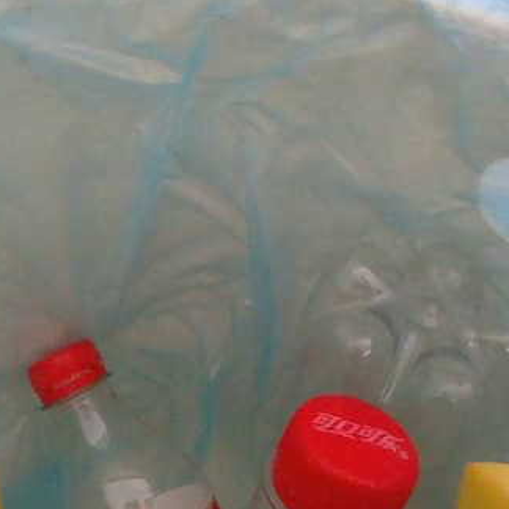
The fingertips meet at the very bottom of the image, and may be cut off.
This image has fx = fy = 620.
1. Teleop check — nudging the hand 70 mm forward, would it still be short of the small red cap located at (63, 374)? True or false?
true
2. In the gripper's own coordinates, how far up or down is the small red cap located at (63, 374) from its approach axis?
79 mm down
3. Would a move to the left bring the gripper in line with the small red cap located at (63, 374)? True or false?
true
